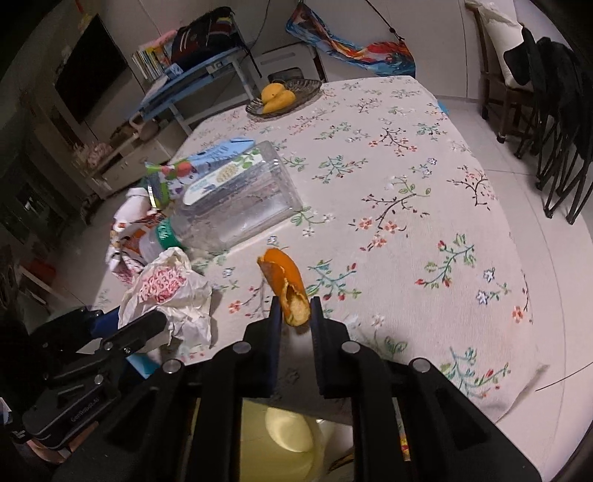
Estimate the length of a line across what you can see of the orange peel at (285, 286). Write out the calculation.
Real span ~ 1.8 cm
Endpoints: (273, 292), (301, 279)
Span in the image = sqrt((301 - 273)**2 + (292 - 279)**2) = 31 px
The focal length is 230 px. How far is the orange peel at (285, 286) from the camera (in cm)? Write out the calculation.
Distance = focal length * real span / span in the image = 230 * 1.8 / 31 = 13.4 cm
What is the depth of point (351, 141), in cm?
23.3
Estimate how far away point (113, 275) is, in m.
0.25
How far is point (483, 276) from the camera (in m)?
0.11
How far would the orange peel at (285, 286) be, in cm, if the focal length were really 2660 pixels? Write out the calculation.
Distance = focal length * real span / span in the image = 2660 * 1.8 / 31 = 154.5 cm
